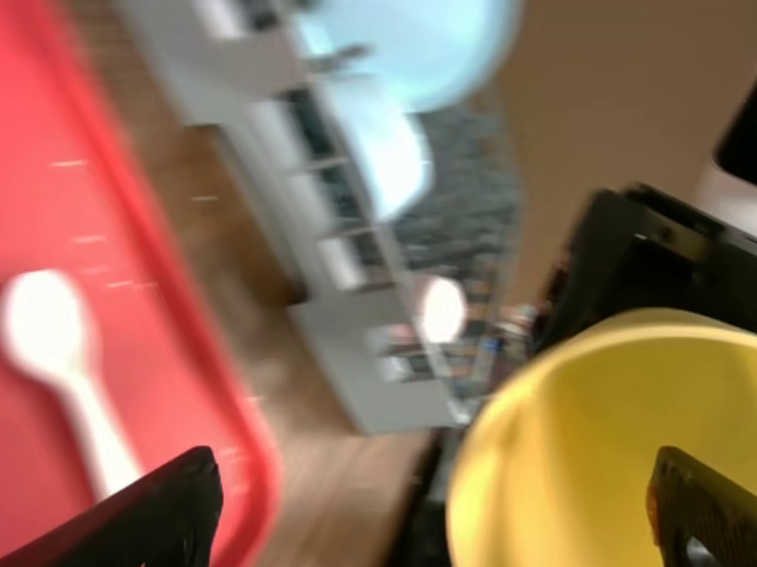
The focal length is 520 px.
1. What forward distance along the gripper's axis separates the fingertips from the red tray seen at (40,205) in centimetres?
17.1cm from the fingertips.
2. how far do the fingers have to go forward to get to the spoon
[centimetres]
Something like 13.3cm.
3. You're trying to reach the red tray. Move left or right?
I'm going with left.
